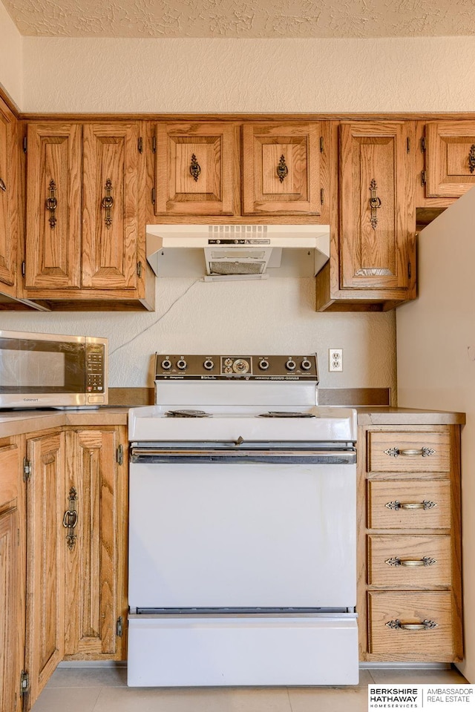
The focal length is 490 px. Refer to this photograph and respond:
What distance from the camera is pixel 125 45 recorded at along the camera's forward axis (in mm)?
2131

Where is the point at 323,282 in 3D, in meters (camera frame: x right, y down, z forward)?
(0.38, -0.32, 2.15)

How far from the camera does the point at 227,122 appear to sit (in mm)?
2037

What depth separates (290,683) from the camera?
1.59m

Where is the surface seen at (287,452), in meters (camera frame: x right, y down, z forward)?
(0.17, 0.33, 1.65)

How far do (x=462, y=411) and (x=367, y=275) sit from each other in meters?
0.67

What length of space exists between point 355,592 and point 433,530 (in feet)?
1.12

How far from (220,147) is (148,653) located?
190 cm

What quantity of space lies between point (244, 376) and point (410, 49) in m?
1.59

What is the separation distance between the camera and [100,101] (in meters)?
2.08

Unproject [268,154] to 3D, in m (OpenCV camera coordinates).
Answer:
(0.13, -0.83, 2.03)

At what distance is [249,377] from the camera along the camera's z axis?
85.8 inches

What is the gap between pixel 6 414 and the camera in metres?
1.60

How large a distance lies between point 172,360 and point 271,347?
461 millimetres

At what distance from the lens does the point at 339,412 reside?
1.71m

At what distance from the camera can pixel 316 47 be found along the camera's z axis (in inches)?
83.8

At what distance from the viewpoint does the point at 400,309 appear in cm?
224

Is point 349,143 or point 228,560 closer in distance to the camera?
point 228,560

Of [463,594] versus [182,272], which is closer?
[463,594]

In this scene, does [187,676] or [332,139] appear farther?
[332,139]

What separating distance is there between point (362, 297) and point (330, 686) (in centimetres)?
141
